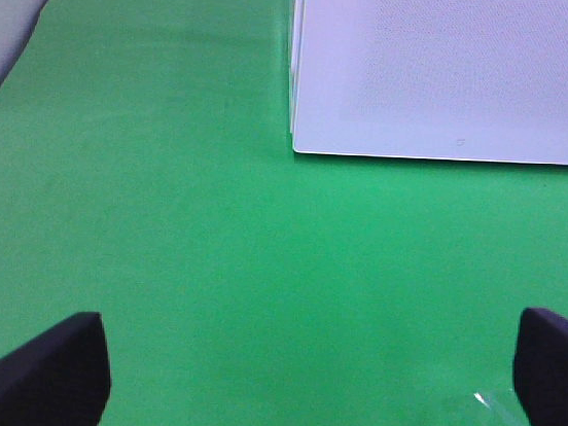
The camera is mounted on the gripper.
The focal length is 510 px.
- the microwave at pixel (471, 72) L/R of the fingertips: right
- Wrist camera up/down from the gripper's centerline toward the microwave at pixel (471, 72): up
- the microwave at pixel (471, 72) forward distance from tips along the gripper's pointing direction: 36 cm
